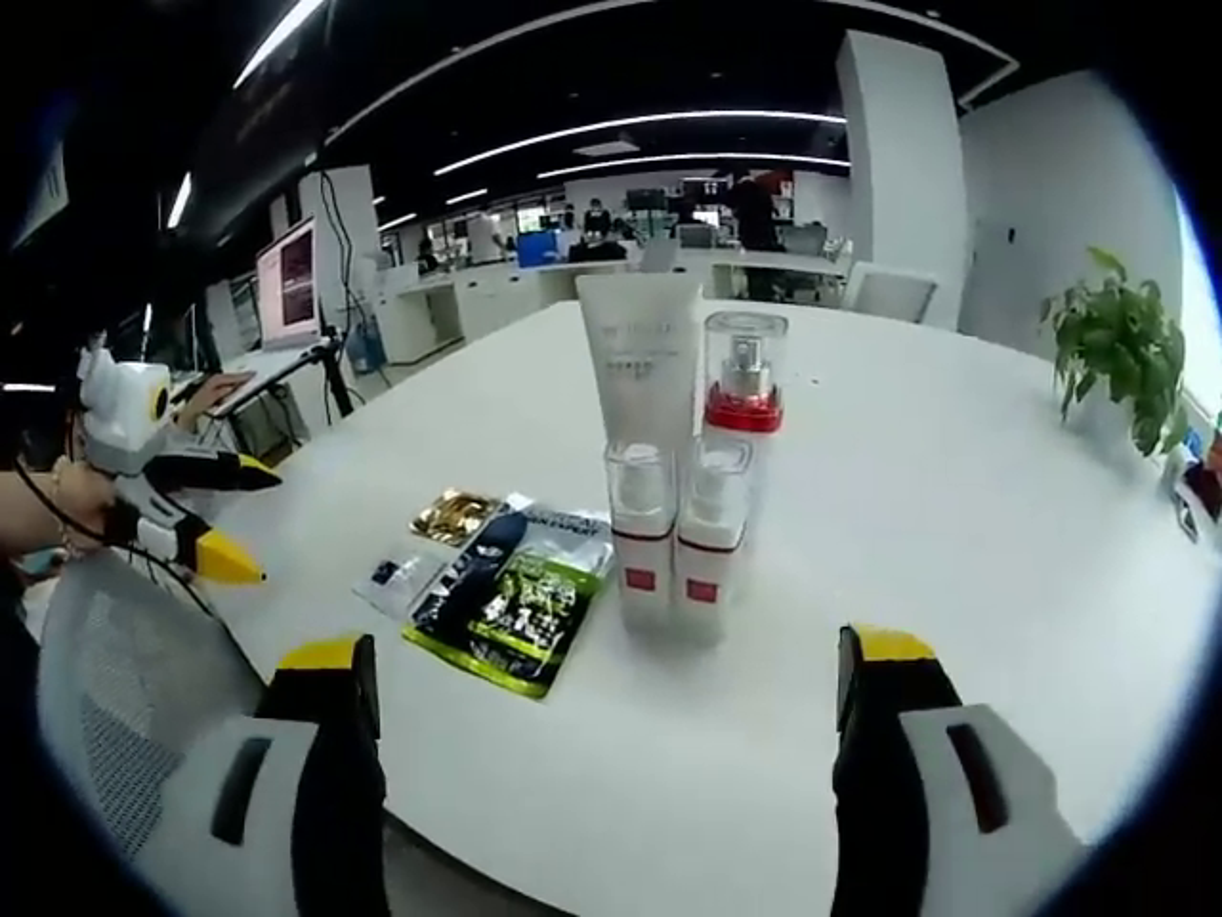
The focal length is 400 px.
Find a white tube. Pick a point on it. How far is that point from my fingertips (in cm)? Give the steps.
Where the fingertips would meet: pixel (640, 624), depth ≈ 12.8 cm
White tube: pixel (638, 316), depth ≈ 18.1 cm
Ahead = object depth - fingertip depth = 18.1 - 12.8 = 5.3 cm
Right of the fingertips ≈ 0.4 cm
Down from the fingertips ≈ -12.3 cm
Distance = √(ahead² + right² + down²) = √(5.3² + 0.4² + (-12.3)²) = 13.4 cm
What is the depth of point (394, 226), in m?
4.55
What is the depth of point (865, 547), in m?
0.25
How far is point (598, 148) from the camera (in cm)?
419.0
